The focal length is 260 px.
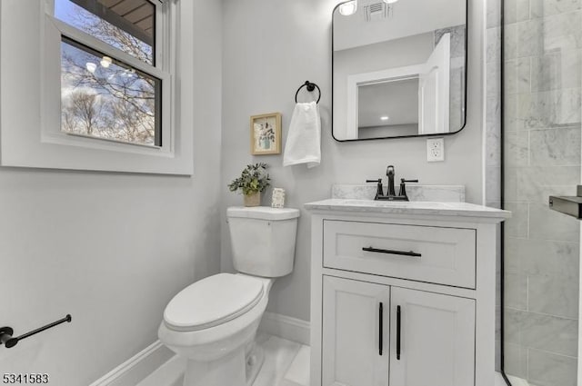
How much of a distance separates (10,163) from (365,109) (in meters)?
1.54

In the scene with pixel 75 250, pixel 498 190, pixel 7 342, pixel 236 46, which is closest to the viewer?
pixel 7 342

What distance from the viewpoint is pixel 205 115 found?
176cm

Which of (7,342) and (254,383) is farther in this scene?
(254,383)

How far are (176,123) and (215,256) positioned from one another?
0.94m

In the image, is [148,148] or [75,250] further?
[148,148]

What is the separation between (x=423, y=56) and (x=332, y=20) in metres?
0.58

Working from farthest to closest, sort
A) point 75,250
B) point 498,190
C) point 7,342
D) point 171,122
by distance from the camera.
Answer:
1. point 171,122
2. point 498,190
3. point 75,250
4. point 7,342

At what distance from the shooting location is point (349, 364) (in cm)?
107

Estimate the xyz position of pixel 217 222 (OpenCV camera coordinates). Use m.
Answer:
(-0.53, 0.21, 1.89)

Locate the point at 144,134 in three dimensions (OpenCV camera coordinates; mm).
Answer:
(-803, -318, 1418)

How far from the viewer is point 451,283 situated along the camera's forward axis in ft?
3.05

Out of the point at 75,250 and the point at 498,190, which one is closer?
the point at 75,250

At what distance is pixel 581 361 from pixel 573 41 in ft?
3.33

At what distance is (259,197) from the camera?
171 cm

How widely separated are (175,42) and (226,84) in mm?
437

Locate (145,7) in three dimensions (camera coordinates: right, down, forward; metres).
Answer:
(-0.80, -1.03, 1.43)

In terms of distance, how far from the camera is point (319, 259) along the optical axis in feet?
3.71

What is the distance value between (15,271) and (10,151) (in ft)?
1.37

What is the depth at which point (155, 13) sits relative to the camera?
149 centimetres

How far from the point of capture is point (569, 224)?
0.87m

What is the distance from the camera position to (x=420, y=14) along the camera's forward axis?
137 centimetres

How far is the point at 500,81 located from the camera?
126 centimetres
